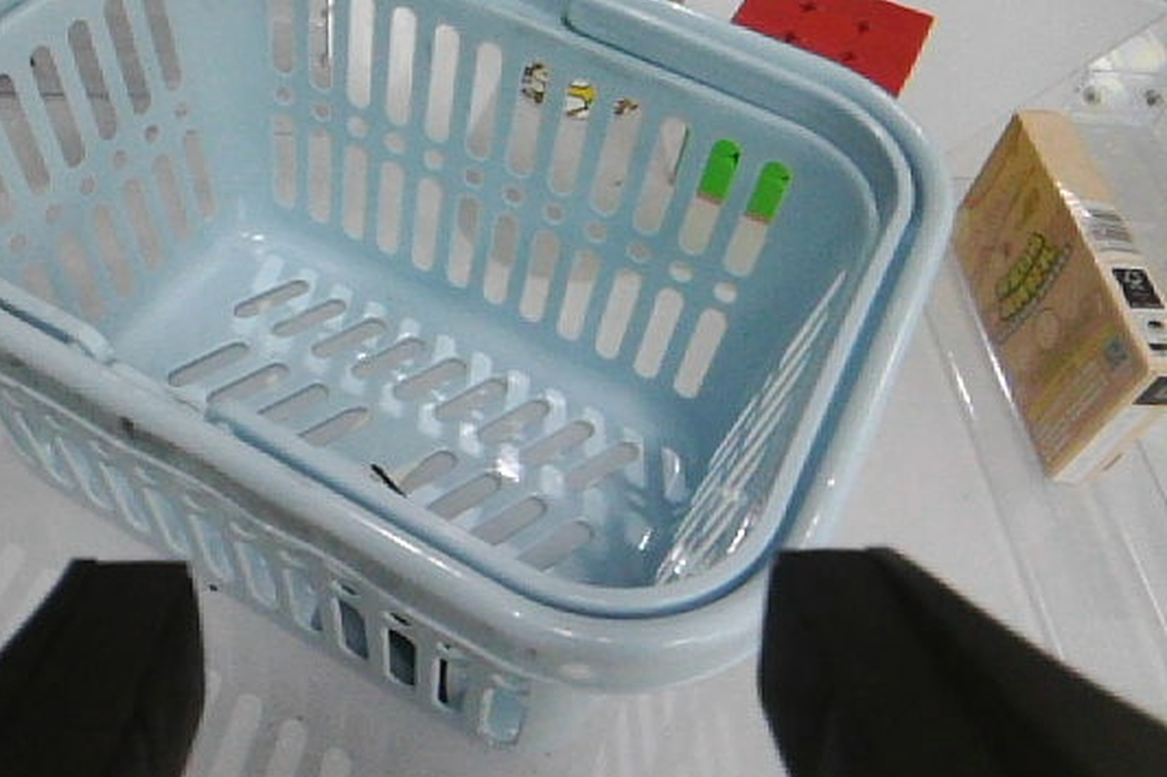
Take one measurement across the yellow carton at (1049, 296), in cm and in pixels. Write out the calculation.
Physical size ≈ 8.3 cm
Opposite edges: (983, 329), (1141, 253)
Size in pixels = √((1141 - 983)² + (329 - 253)²) = 175 px
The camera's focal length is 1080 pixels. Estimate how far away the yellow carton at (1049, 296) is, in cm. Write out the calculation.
Depth = focal length × physical size / size in pixels = 1080 × 8.3 / 175 = 51.2 cm
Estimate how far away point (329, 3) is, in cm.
42.9
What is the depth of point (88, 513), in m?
0.44
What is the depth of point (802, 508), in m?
0.25
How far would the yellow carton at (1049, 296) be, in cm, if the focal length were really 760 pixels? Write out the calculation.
Depth = focal length × physical size / size in pixels = 760 × 8.3 / 175 = 36.0 cm
